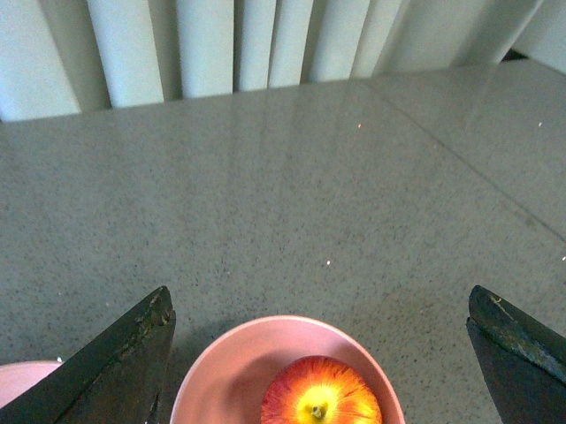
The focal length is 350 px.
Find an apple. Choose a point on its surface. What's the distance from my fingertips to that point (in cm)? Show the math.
Where the fingertips would meet: at (313, 291), depth ~ 10.2 cm
Apple: at (320, 400), depth ~ 18.8 cm
Ahead = object depth - fingertip depth = 18.8 - 10.2 = 8.6 cm
Right of the fingertips ~ 1.1 cm
Down from the fingertips ~ 7.7 cm
Total distance = sqrt(ahead**2 + right**2 + down**2) = sqrt(8.6**2 + 1.1**2 + 7.7**2) = 11.6 cm
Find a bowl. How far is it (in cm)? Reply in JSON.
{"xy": [222, 372], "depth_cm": 22.9}
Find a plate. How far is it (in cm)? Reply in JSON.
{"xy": [22, 375], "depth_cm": 21.6}
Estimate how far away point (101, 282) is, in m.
0.296
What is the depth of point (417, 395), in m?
0.270
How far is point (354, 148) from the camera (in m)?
0.497
